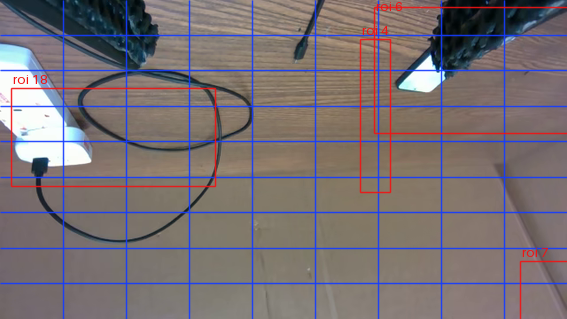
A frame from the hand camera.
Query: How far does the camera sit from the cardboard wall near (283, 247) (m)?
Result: 0.609 meters
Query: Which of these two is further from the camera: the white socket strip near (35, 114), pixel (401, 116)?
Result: pixel (401, 116)
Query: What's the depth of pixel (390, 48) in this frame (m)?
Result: 0.369 meters
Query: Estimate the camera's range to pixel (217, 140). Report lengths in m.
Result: 0.493 meters
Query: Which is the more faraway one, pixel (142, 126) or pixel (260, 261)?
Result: pixel (260, 261)
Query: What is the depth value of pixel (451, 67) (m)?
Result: 0.086 meters
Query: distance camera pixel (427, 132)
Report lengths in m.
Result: 0.624 meters
